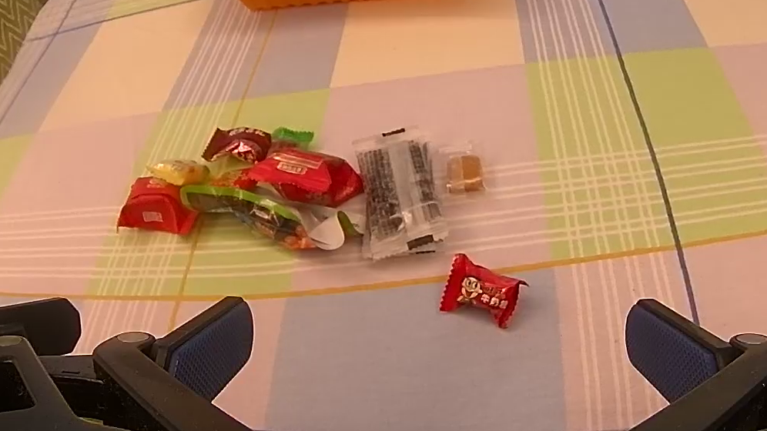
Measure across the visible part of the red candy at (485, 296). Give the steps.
Physical size ≈ 3.6 cm
Edge pixels: (447, 280), (513, 309)
Size in pixels = √((513 − 447)² + (309 − 280)²) = 72 px
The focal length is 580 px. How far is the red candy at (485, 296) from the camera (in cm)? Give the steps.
Depth = focal length × physical size / size in pixels = 580 × 3.6 / 72 = 29.0 cm
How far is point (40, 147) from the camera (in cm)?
42.9
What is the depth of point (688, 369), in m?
0.10
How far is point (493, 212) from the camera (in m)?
0.33
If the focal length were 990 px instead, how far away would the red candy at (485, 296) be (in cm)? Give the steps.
Depth = focal length × physical size / size in pixels = 990 × 3.6 / 72 = 49.5 cm
